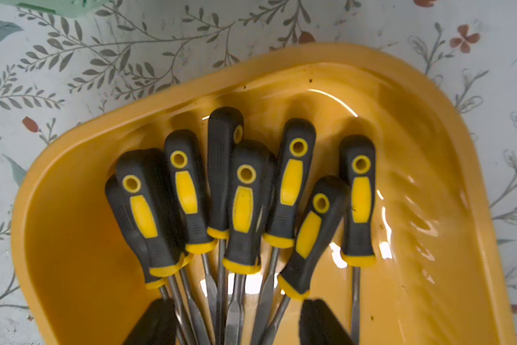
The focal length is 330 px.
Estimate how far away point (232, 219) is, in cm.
16.1
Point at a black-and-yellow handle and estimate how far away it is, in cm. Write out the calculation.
Location: (327, 207)
Edges: (290, 297), (338, 178)
Size in the image = sqrt((338 - 290)**2 + (297 - 178)**2) = 128 px
Real size ~ 6.4 cm
Depth = focal length * real size / size in the image = 330 * 6.4 / 128 = 16.5 cm
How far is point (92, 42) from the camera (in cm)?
17.2
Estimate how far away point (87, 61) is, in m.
0.175
